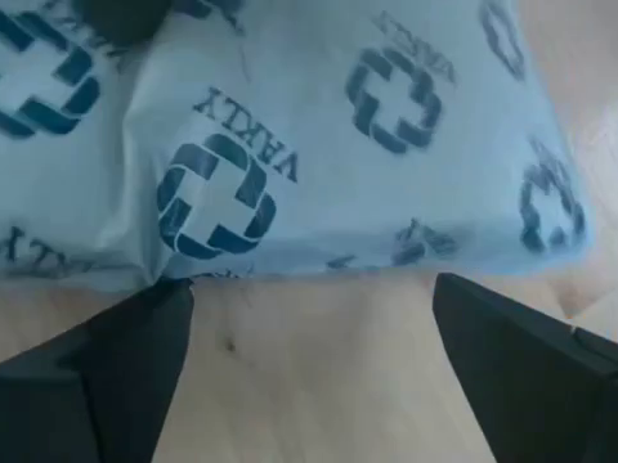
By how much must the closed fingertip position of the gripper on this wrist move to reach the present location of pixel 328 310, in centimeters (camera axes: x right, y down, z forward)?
(0.4, 0.5, 1.7)

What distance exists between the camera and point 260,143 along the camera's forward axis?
0.10m

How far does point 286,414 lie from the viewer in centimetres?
11.5

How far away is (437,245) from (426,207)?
11 mm

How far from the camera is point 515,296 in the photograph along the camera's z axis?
151mm

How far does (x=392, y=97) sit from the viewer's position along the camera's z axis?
0.358 ft

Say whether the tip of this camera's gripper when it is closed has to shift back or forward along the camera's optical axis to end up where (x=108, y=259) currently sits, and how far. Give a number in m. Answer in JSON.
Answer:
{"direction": "back", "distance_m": 0.021}

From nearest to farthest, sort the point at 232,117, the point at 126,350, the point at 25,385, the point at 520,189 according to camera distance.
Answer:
1. the point at 25,385
2. the point at 126,350
3. the point at 232,117
4. the point at 520,189

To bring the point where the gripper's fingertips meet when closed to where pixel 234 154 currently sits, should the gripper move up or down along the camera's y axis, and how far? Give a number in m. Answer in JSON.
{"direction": "up", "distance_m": 0.036}

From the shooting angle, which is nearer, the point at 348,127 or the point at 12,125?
the point at 12,125

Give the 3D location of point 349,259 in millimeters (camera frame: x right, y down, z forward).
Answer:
(10, 7, 111)

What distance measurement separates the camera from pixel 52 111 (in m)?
0.09

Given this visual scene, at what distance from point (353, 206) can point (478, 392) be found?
49 millimetres

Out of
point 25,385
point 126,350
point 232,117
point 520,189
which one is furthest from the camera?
point 520,189

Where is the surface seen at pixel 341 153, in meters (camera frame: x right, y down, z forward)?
(0.008, -0.019, 0.104)

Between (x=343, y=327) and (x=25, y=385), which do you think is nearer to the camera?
(x=25, y=385)

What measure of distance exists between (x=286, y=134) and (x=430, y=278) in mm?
73

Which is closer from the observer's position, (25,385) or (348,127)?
(25,385)

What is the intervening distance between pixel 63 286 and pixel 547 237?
130 mm

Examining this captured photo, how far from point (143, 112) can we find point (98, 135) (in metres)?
0.01

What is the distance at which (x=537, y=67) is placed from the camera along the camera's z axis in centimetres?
18.6

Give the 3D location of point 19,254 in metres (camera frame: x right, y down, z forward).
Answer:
(-0.061, 0.005, 0.082)

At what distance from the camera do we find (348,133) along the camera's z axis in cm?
10.5

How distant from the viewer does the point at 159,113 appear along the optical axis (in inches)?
3.55

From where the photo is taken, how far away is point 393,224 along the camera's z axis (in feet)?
0.35

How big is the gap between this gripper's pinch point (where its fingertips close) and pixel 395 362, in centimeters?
3.9

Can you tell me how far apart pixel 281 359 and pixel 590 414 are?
0.07 meters
